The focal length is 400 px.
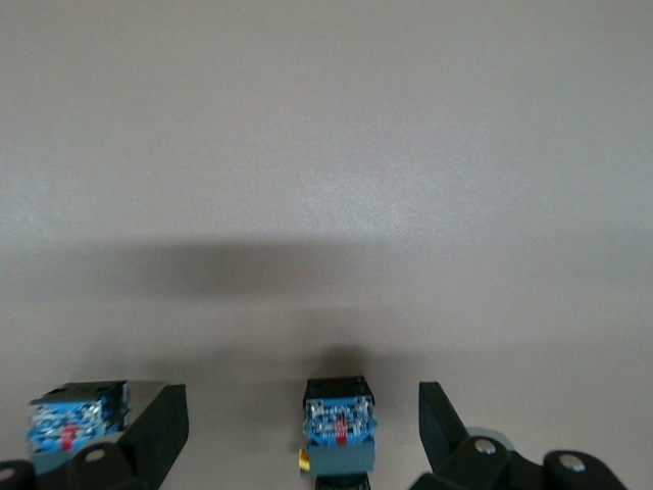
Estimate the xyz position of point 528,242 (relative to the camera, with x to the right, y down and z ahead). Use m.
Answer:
(0.110, -0.002, 0.216)

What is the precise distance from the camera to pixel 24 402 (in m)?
0.209

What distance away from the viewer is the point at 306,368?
0.215 meters

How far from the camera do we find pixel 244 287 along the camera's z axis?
21.2 centimetres

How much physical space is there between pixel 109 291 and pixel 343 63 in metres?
0.174

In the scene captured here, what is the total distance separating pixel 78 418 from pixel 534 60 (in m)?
0.297

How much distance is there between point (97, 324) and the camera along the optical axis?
0.687ft

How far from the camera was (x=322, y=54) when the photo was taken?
0.684 ft

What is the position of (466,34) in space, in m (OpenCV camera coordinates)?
(0.074, -0.114, 0.211)

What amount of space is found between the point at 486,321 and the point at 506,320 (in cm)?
1.2

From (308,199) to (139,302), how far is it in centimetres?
10.6

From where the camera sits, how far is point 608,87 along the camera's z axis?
0.704ft

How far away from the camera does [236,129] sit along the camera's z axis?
8.20 inches

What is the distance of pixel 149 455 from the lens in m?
0.118

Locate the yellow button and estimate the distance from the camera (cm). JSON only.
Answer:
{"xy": [304, 460], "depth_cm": 19.9}
